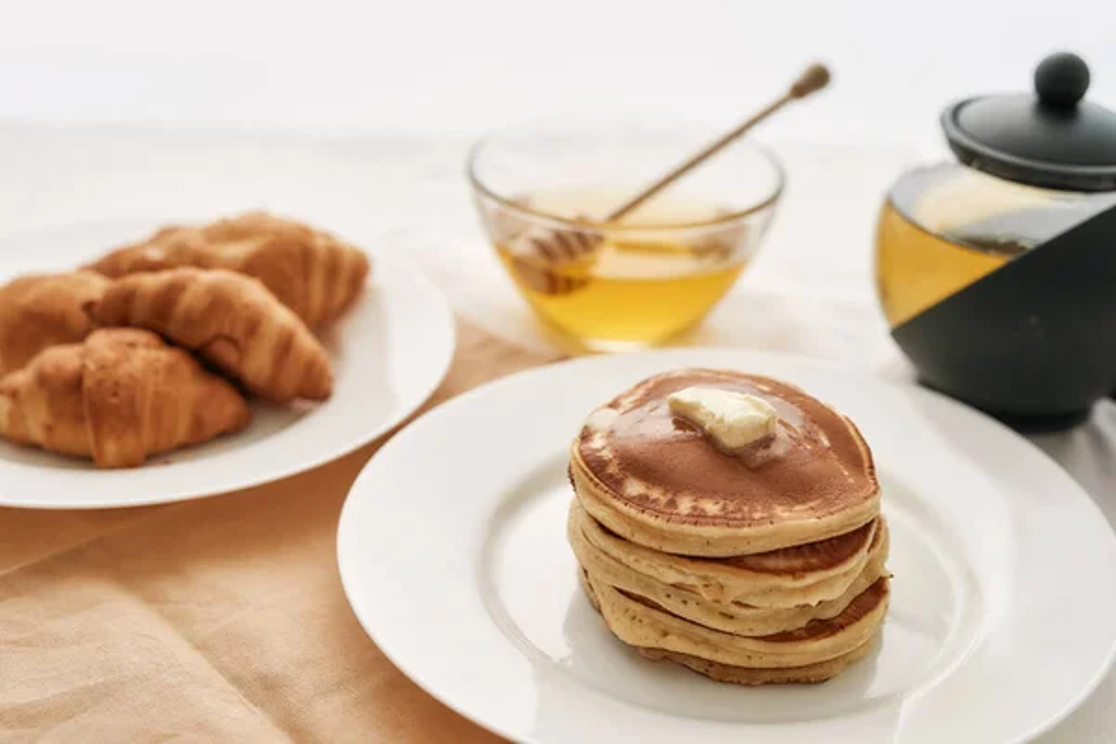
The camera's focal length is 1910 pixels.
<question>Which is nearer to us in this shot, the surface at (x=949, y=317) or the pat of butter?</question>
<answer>pat of butter</answer>
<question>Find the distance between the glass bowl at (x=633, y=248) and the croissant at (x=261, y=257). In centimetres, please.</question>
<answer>15.4</answer>
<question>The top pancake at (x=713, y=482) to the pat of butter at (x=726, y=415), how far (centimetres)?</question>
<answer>2.2</answer>
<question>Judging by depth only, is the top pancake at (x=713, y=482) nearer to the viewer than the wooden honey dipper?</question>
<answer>Yep</answer>
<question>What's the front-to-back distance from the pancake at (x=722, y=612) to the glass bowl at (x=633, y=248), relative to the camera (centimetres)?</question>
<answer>17.0</answer>
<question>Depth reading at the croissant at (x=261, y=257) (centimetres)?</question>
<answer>78.8</answer>
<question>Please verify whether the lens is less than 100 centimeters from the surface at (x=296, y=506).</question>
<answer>Yep</answer>
